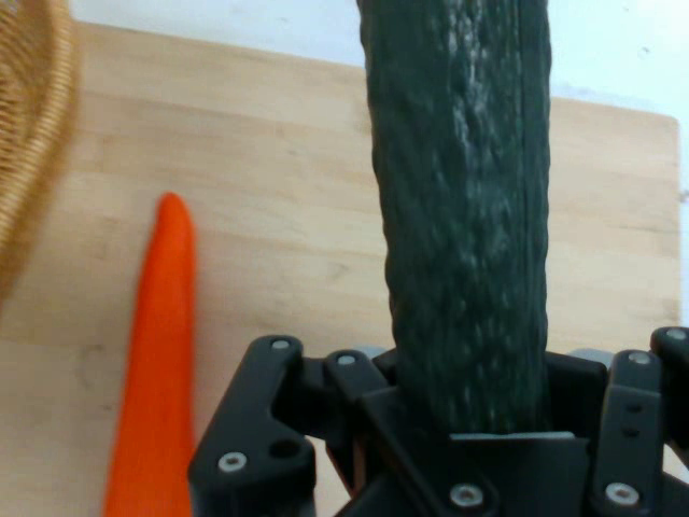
> What depth would a depth sensor at the camera report for pixel (287, 75)?
A: 83.6 centimetres
B: 38.3 centimetres
B
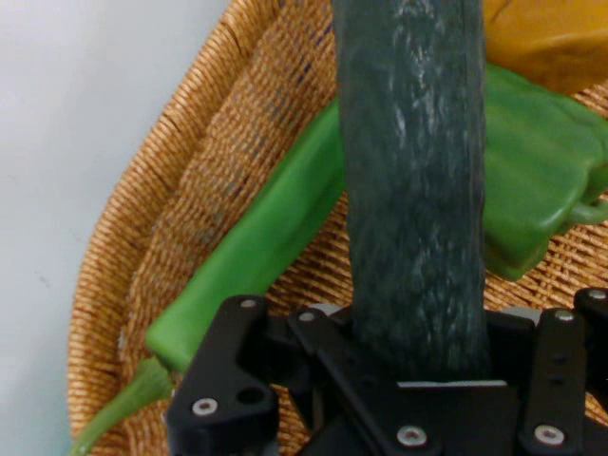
> What depth would a depth sensor at the camera report for the yellow pepper at (551, 38)?
A: 23.0 centimetres
B: 45.2 centimetres
A
